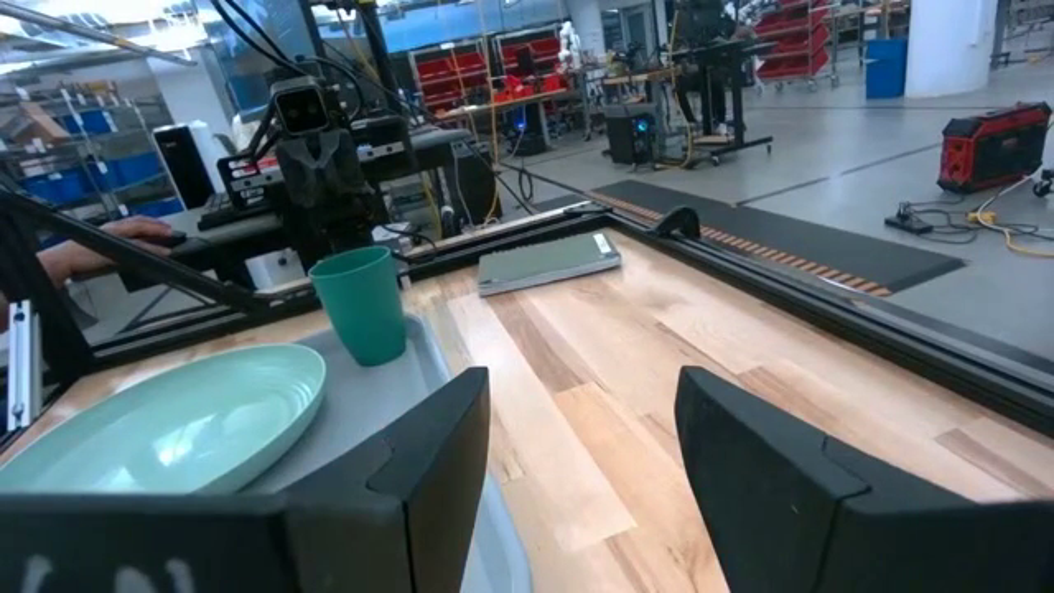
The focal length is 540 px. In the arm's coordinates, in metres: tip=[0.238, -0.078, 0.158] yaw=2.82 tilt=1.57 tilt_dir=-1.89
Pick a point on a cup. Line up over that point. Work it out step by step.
Cup: pixel (353, 277)
Going straight down, the gripper lands: below the picture
Error right in the picture ≈ -0.193 m
Error up in the picture ≈ 0.368 m
Picture right, in the arm's axes = (cos(yaw), sin(yaw)) = (cos(2.82), sin(2.82)) = (-0.949, 0.316)
Picture up, in the arm's axes = (-sin(yaw), cos(yaw)) = (-0.316, -0.949)
Move = error right × picture right + error up × picture up = -0.193 × (-0.949, 0.316) + 0.368 × (-0.316, -0.949) = (0.067, -0.410) m
Target = tip + move = (0.238, -0.078) + (0.067, -0.410) = (0.305, -0.488) m
Distance to move = √(0.067² + (-0.410)²) = 0.415 m
Lined up before the move (within 0.02 m)? 0.415 ≥ 0.02, so no
